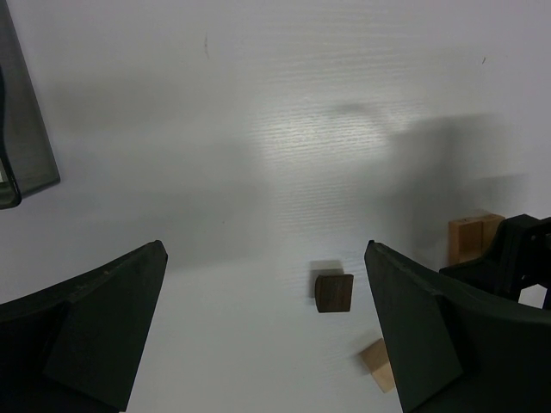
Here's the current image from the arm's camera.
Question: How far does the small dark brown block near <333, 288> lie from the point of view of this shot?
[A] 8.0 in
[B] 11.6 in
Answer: B

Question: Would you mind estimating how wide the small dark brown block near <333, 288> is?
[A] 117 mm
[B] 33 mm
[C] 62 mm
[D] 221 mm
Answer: B

